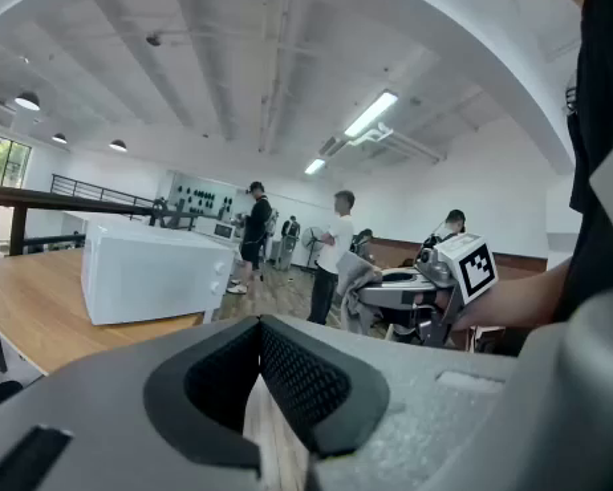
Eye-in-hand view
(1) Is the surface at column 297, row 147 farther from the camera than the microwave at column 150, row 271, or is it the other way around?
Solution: surface at column 297, row 147
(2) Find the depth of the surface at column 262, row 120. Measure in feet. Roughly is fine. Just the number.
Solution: 13
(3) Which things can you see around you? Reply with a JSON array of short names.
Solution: ["white box-shaped appliance", "wooden table", "people", "hand-held gripper with a black and white marker", "ceiling lights", "railing", "fan"]
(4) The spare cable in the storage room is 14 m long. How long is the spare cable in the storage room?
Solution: 14 m
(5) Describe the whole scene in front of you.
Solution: You are in a bright indoor space with white walls, ceiling lights and a wooden floor, where several people are standing about. A white box-shaped appliance sits on a wooden table to the left, and a gripper device with a black and white marker is held by an arm on the right. Your own gripper's dark textured fingers are at the bottom of the view.
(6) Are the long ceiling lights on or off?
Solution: They are on.
